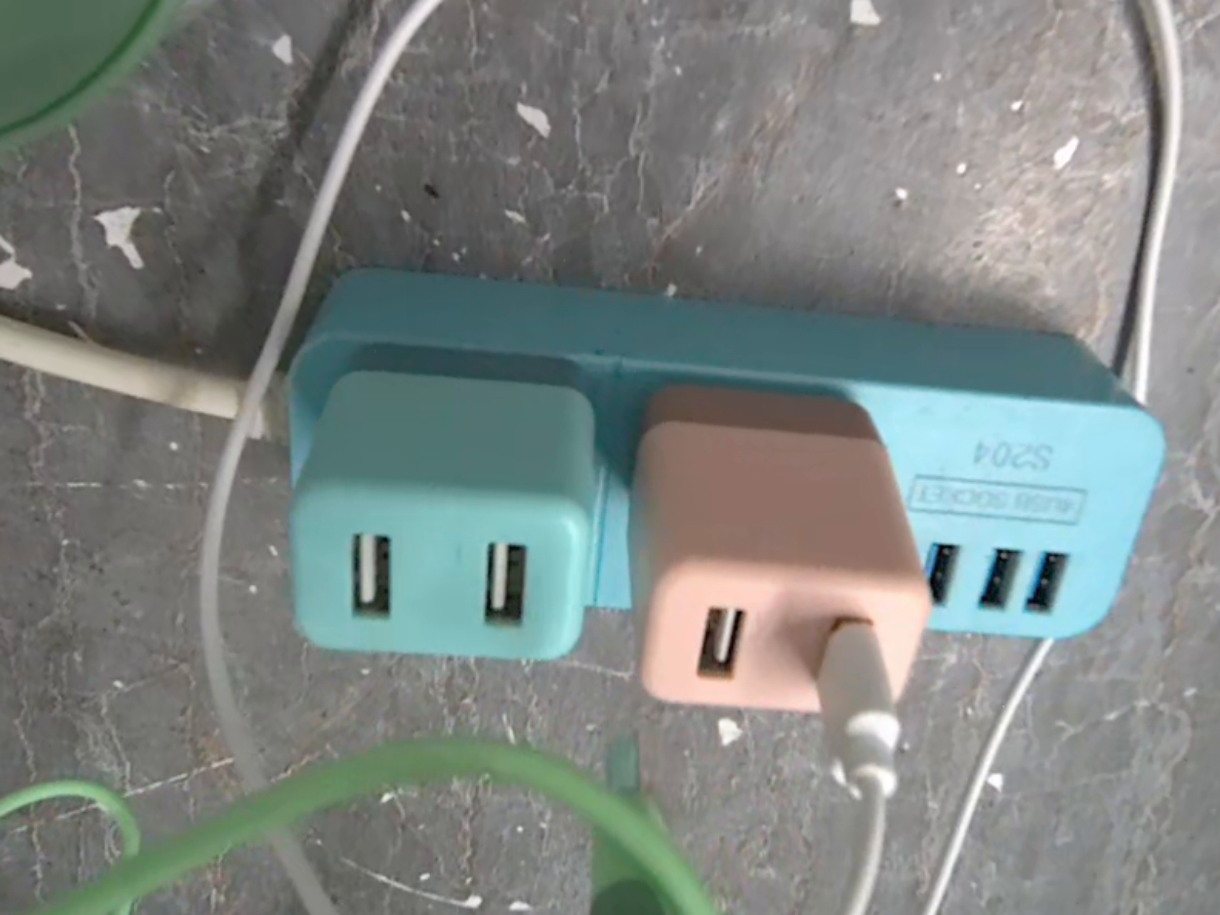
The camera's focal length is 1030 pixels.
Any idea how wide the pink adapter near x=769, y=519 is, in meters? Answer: 0.04
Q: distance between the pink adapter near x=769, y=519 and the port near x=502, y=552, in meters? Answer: 0.04
